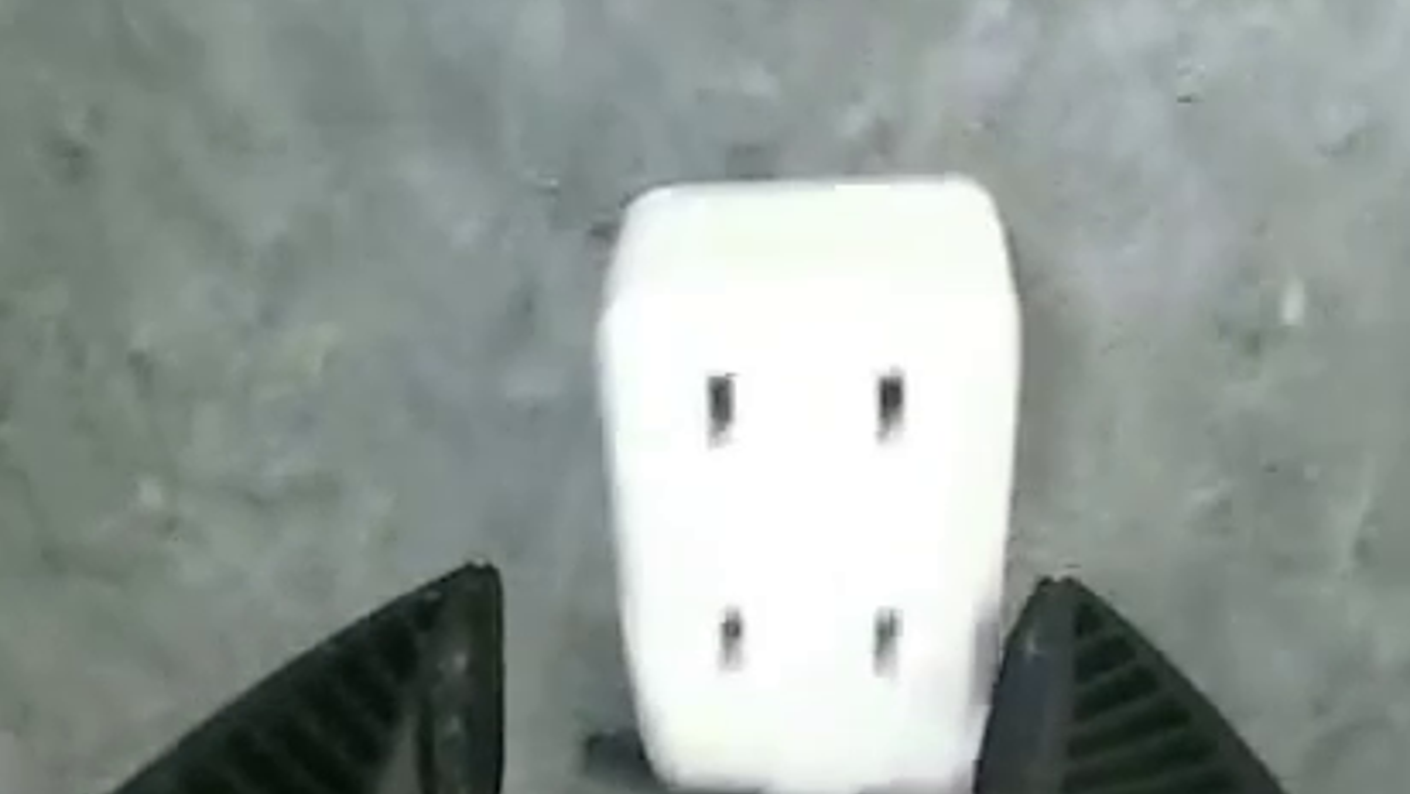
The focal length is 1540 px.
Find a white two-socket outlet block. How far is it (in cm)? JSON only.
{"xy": [809, 337], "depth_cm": 11.6}
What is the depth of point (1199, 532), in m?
0.14
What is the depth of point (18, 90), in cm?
13.6
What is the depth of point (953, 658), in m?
0.13
